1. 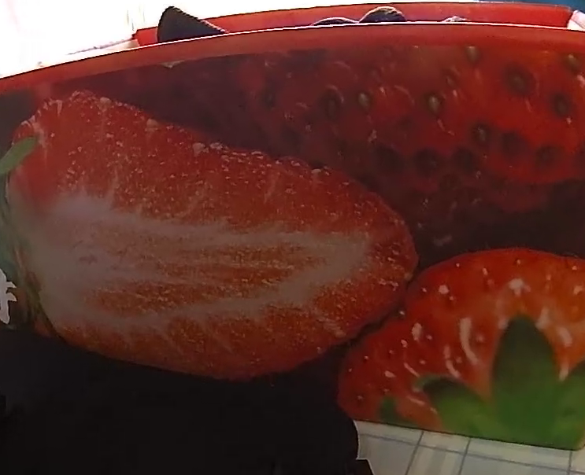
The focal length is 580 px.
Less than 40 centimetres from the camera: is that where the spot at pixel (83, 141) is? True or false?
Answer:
True
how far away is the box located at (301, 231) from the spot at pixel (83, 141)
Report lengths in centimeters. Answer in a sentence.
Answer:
From the spot at pixel (83, 141) to the box located at (301, 231) it is 8.1 centimetres.
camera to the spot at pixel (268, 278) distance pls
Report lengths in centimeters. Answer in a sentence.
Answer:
The estimated depth of the spot at pixel (268, 278) from the camera is 18.4 centimetres.
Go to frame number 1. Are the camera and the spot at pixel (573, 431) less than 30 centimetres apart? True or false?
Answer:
True
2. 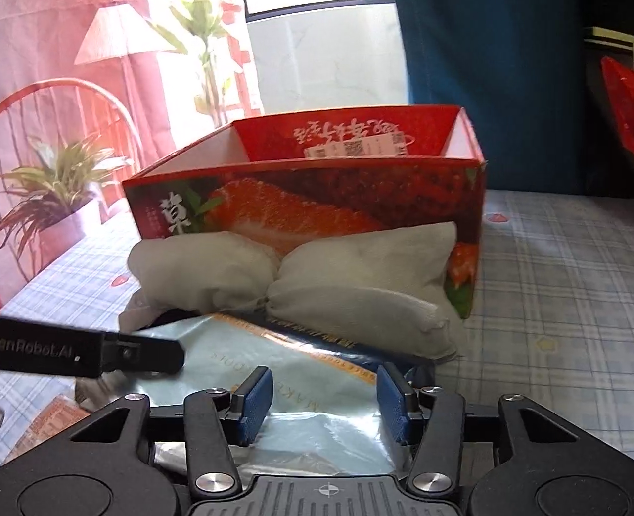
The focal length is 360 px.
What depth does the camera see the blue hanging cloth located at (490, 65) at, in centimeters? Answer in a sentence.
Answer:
From the viewpoint of this photo, the blue hanging cloth located at (490, 65) is 42.3 centimetres away.
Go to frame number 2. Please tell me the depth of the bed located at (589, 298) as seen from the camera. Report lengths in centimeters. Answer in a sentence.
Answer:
The distance between the lens and the bed located at (589, 298) is 26.6 centimetres.
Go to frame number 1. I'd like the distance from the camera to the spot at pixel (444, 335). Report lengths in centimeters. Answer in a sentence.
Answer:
The photo places the spot at pixel (444, 335) at a depth of 16.9 centimetres.
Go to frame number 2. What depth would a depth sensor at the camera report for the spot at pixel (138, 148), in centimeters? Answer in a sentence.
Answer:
The depth of the spot at pixel (138, 148) is 70.4 centimetres.
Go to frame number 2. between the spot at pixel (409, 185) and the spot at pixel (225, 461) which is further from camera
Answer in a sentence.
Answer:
Comparing the spot at pixel (409, 185) with the spot at pixel (225, 461), the object at greater depth is the spot at pixel (409, 185).
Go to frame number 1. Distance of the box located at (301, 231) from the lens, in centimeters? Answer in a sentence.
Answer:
The box located at (301, 231) appears at a camera distance of 17.2 centimetres.
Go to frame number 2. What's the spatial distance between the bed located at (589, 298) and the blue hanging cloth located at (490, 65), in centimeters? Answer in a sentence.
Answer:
Measured in 3D, the distance from the bed located at (589, 298) to the blue hanging cloth located at (490, 65) is 34.3 centimetres.
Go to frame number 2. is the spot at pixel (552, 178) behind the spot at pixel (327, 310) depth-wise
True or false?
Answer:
True
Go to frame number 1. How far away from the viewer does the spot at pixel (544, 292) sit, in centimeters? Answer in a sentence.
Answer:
The spot at pixel (544, 292) has a depth from the camera of 15.1 centimetres.
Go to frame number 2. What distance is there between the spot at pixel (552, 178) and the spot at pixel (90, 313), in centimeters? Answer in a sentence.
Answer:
The spot at pixel (90, 313) lies at a distance from the spot at pixel (552, 178) of about 65.5 centimetres.
